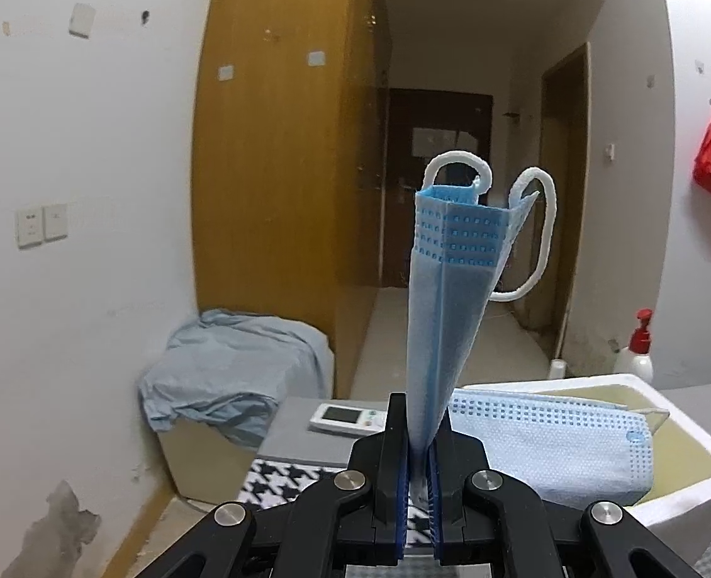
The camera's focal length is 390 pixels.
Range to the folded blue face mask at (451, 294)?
7.4 centimeters
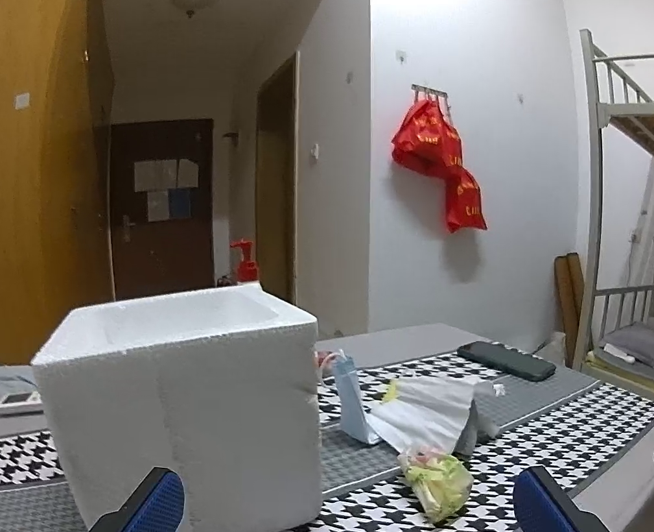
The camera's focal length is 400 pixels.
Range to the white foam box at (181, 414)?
20.9 centimeters
